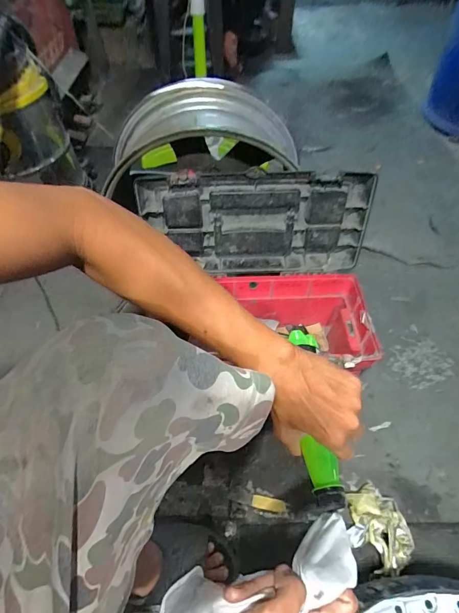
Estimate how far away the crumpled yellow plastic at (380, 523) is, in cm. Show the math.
Opposite edges: (357, 490), (399, 574)
Real size ≈ 15.3 cm
Size in the image = √((399 - 357)² + (574 - 490)²) = 94 px
Focal length ≈ 360 px
Distance from the camera = focal length · real size / size in the image = 360 · 15.3 / 94 = 58.6 cm
